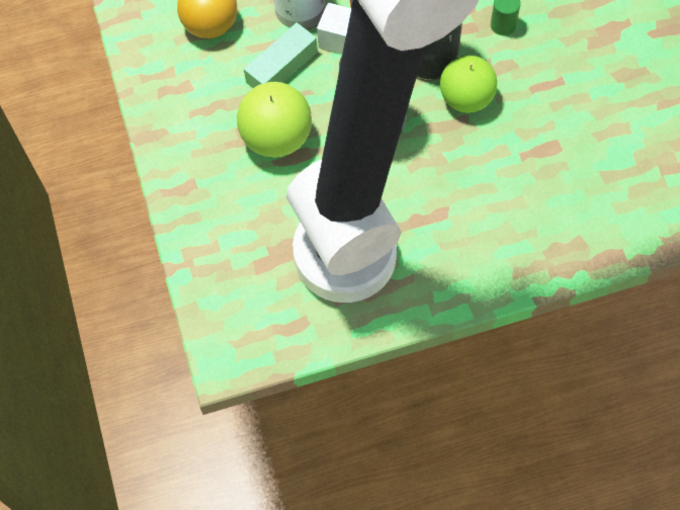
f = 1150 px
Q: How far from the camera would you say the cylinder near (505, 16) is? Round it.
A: About 1.3m
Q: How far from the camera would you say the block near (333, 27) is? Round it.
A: About 1.3m
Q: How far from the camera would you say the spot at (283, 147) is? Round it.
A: About 1.2m
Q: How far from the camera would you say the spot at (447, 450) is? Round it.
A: About 1.9m
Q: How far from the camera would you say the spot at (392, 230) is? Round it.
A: About 1.1m
